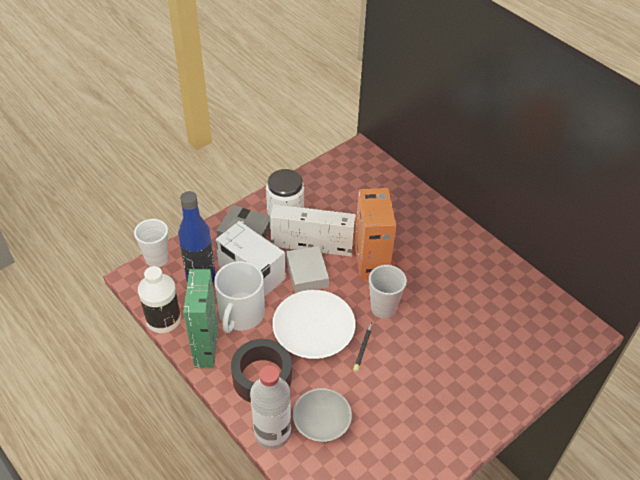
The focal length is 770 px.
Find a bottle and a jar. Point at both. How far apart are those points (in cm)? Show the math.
Bottle: at (195, 237), depth ≈ 141.7 cm
Jar: at (285, 189), depth ≈ 157.8 cm
Difference across the image ≈ 18.8 cm
Depth difference = 157.8 - 141.7 = 16.1 cm
Distance = √(difference across the image² + depth difference²) = √(18.8² + 16.1²) = 24.8 cm
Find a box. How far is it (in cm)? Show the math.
Location: (307, 269)
Edges: (289, 272), (324, 266)
Size in the image = √((324 - 289)² + (272 - 266)²) = 36 px
Real size ≈ 7.2 cm
Distance from the camera = focal length × real size / size in the image = 770 × 7.2 / 36 = 154.0 cm
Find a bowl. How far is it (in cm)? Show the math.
Location: (313, 324)
Edges: (273, 324), (354, 324)
Size in the image = 354 - 273 = 81 px
Real size ≈ 15.3 cm
Distance from the camera = focal length × real size / size in the image = 770 × 15.3 / 81 = 145.4 cm
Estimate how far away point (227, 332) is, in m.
1.415
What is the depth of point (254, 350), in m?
1.390
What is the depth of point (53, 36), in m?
3.351
